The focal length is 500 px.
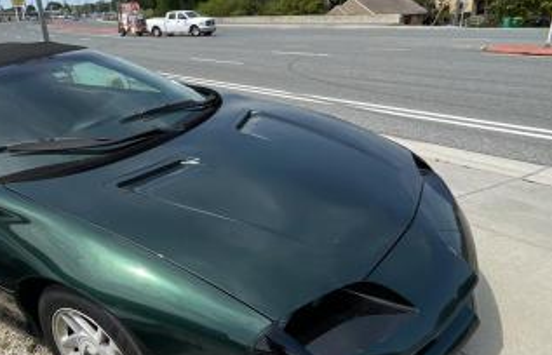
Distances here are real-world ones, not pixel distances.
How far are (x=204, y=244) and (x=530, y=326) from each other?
167cm

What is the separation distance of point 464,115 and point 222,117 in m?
5.01

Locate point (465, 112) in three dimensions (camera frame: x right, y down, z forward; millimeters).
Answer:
(2458, -853, 7166)

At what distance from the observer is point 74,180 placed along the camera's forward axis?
75.8 inches

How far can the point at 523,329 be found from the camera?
95.7 inches

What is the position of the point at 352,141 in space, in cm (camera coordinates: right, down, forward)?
(37, -18, 266)

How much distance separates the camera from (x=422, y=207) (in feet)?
7.12

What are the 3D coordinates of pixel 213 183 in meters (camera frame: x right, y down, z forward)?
(-0.26, 0.03, 2.00)

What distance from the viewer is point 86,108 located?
248cm

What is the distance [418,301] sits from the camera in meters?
1.73

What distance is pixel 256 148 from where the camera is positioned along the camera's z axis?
2.37m

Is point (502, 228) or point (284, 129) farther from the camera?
point (502, 228)

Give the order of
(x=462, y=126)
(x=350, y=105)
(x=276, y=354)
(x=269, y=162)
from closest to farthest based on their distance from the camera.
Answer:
1. (x=276, y=354)
2. (x=269, y=162)
3. (x=462, y=126)
4. (x=350, y=105)

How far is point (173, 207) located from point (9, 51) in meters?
1.84

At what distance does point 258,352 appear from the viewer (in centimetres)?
145

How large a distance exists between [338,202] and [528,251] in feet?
5.45

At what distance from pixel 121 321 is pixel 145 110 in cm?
138

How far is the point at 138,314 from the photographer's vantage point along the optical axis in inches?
60.9

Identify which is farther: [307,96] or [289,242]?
[307,96]

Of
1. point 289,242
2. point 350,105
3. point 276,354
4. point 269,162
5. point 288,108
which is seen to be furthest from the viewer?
point 350,105

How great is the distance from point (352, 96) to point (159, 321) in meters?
7.27

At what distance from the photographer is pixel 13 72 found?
8.33ft

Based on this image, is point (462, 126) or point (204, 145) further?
point (462, 126)
